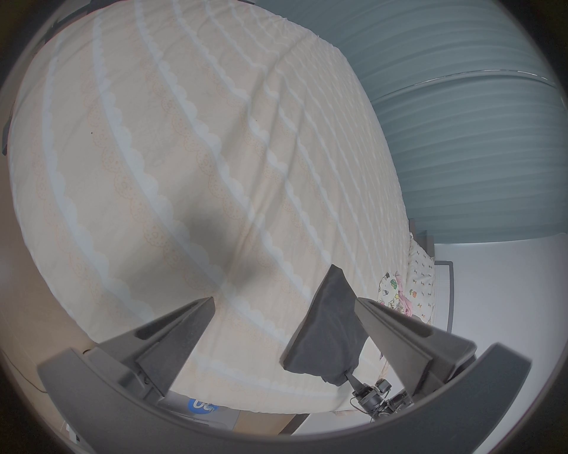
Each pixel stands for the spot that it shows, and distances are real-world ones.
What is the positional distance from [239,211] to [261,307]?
0.121 m

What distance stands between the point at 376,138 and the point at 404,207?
2.403 ft

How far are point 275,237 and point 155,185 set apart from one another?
146 millimetres

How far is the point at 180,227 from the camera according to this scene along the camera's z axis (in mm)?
125

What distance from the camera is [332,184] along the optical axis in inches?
11.87

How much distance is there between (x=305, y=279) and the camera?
0.771 feet

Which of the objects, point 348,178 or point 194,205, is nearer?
point 194,205

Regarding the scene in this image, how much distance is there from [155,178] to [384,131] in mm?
1611

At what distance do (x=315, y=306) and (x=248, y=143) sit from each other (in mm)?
260

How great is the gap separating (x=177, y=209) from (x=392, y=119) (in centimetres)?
159.7

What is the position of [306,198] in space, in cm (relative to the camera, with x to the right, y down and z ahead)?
(3.7, -4.7, 24.4)

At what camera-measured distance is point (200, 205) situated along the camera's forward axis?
13.9cm

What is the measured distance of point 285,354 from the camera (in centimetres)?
19.5

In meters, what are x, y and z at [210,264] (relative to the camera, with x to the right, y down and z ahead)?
(-0.073, 0.037, 0.143)

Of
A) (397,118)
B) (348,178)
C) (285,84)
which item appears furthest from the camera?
(397,118)

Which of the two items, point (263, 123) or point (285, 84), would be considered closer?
point (263, 123)

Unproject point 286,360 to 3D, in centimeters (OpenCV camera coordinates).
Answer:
(0.5, 19.9, 18.6)

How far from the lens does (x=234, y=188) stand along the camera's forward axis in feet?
0.537

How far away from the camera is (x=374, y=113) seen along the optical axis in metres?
0.771

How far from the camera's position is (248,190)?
0.176 m

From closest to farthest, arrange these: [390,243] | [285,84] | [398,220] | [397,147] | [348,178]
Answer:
[285,84], [348,178], [390,243], [398,220], [397,147]

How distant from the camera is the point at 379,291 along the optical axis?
48.8cm
